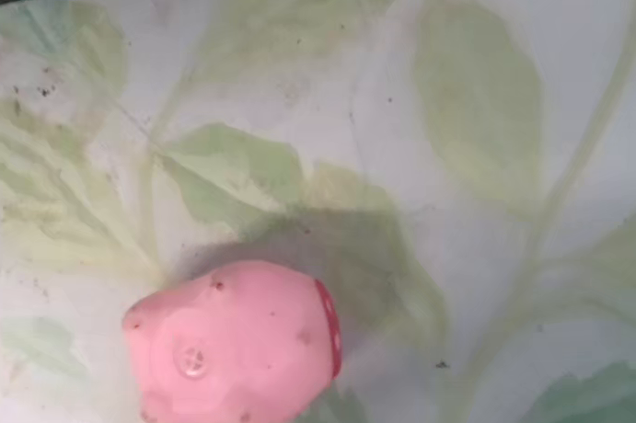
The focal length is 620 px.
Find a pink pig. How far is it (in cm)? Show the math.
Position in the image: (235, 339)
Opposite edges: (133, 369), (339, 328)
Span in the image = √((339 − 133)² + (369 − 328)²) = 210 px
Actual span ≈ 4.1 cm
Distance from the camera = focal length × actual span / span in the image = 620 × 4.1 / 210 = 12.1 cm
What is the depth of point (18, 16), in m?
0.154
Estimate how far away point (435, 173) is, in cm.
13.8
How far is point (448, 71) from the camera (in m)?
0.138
